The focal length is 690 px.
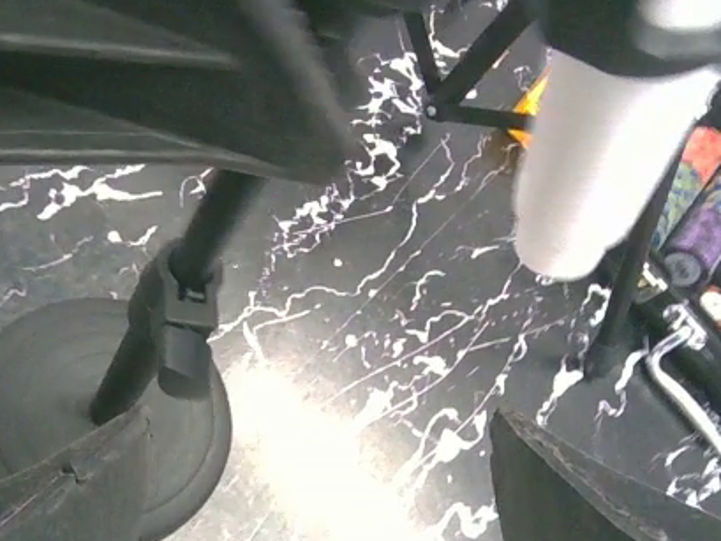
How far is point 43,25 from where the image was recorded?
9.7 centimetres

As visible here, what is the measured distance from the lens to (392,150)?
47.1cm

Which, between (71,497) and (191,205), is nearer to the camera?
(71,497)

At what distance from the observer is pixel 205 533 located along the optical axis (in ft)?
0.976

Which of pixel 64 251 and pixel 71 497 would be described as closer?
pixel 71 497

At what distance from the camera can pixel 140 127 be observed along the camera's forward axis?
0.400 ft

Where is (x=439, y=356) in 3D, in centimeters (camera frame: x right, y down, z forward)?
(4.6, 5.1, 40.8)

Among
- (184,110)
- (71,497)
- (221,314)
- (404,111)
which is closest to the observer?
(71,497)

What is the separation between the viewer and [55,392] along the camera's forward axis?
0.292 meters

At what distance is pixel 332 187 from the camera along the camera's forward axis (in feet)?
1.412

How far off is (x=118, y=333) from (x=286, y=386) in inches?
3.45

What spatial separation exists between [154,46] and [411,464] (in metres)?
0.300

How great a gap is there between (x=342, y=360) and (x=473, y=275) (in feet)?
0.399

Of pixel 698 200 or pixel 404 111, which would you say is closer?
pixel 404 111

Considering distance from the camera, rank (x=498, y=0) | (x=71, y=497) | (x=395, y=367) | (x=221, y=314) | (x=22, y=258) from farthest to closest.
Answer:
1. (x=498, y=0)
2. (x=395, y=367)
3. (x=221, y=314)
4. (x=22, y=258)
5. (x=71, y=497)

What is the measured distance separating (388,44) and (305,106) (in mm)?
425

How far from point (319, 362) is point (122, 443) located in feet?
0.811

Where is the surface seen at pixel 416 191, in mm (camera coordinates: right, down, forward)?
(37, -51, 465)

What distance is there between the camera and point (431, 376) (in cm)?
39.8

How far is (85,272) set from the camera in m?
0.329

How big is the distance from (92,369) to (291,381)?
100mm

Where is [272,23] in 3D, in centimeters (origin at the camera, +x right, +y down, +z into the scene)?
(-1.3, -3.6, 10.5)

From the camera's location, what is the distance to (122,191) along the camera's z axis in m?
0.360
